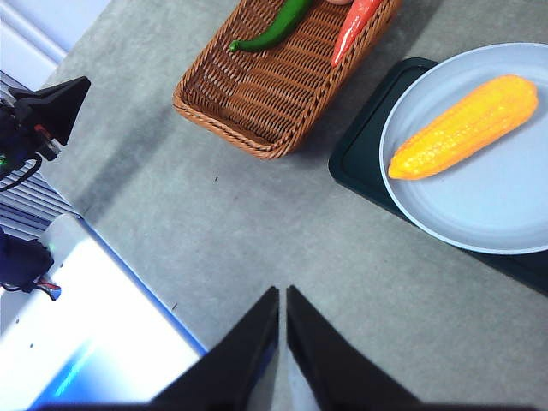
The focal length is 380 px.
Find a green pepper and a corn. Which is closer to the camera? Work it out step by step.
Green pepper: pixel (271, 36), depth ≈ 48.3 cm
Corn: pixel (503, 103), depth ≈ 31.9 cm
Compare the depths: 31.9 < 48.3
Answer: corn
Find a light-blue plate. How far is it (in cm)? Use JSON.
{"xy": [485, 205], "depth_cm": 33.6}
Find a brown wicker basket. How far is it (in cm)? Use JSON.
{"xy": [259, 100], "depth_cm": 48.3}
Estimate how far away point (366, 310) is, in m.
0.350
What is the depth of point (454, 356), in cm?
31.0
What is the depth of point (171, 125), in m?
0.549
